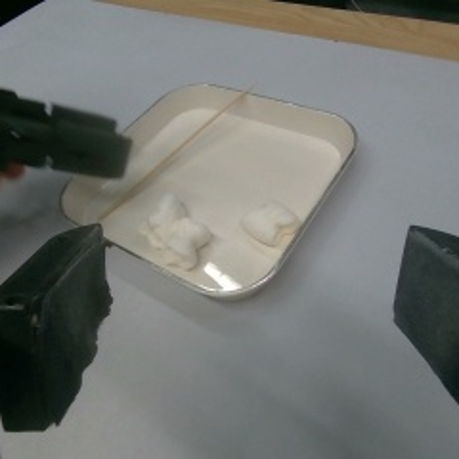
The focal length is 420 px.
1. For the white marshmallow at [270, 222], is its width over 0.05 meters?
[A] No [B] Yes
A
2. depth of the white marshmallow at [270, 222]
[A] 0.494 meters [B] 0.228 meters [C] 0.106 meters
B
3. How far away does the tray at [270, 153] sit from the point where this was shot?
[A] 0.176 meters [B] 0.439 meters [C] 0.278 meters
C
